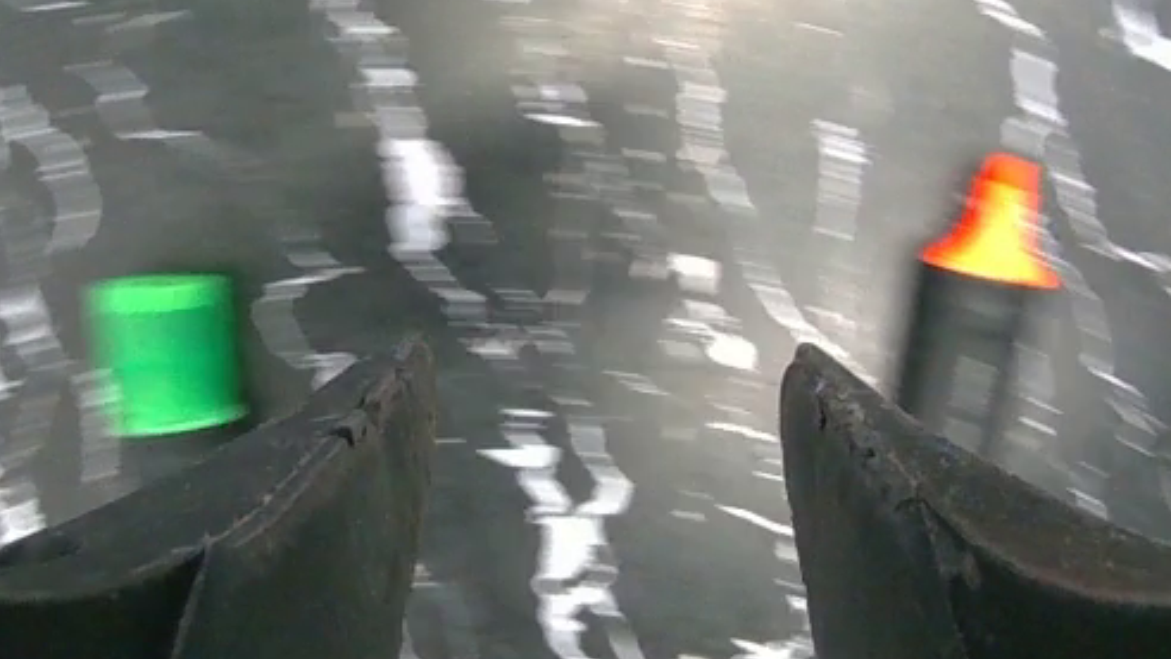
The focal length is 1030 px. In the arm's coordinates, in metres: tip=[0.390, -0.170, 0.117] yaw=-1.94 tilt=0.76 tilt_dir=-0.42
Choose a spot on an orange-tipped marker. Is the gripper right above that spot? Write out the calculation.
Orange-tipped marker: pixel (984, 272)
Where the gripper would land: (589, 258)
Error right in the picture ≈ 0.092 m
Error up in the picture ≈ -0.002 m
Picture right, in the arm's axes = (cos(yaw), sin(yaw)) = (cos(-1.94), sin(-1.94)) = (-0.361, -0.933)
Picture up, in the arm's axes = (-sin(yaw), cos(yaw)) = (0.933, -0.361)
Move = error right × picture right + error up × picture up = 0.092 × (-0.361, -0.933) + (-0.002) × (0.933, -0.361) = (-0.035, -0.085) m
New position = tip + move = (0.390, -0.170) + (-0.035, -0.085) = (0.355, -0.255) m
Length of the move = √((-0.035)² + (-0.085)²) = 0.092 m
Lined up (within 0.02 m)? 0.092 ≥ 0.02, so no
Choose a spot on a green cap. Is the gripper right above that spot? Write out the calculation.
Green cap: pixel (165, 329)
Where the gripper would land: (589, 258)
Error right in the picture ≈ -0.095 m
Error up in the picture ≈ -0.014 m
Picture right, in the arm's axes = (cos(yaw), sin(yaw)) = (cos(-1.94), sin(-1.94)) = (-0.361, -0.933)
Picture up, in the arm's axes = (-sin(yaw), cos(yaw)) = (0.933, -0.361)
Move = error right × picture right + error up × picture up = -0.095 × (-0.361, -0.933) + (-0.014) × (0.933, -0.361) = (0.021, 0.094) m
New position = tip + move = (0.390, -0.170) + (0.021, 0.094) = (0.411, -0.076) m
Length of the move = √(0.021² + 0.094²) = 0.096 m
Lined up (within 0.02 m)? 0.096 ≥ 0.02, so no
